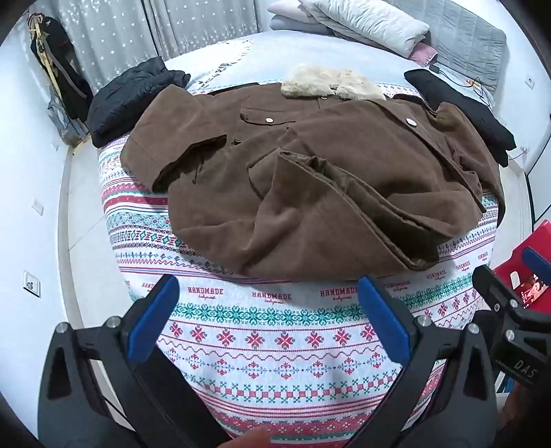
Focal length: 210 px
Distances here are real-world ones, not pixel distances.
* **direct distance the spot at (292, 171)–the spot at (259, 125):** 203 millimeters
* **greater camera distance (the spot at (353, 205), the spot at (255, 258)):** the spot at (255, 258)
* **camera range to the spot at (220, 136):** 290 millimeters
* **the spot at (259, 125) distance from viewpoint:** 335 millimeters
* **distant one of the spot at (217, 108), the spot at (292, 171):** the spot at (217, 108)
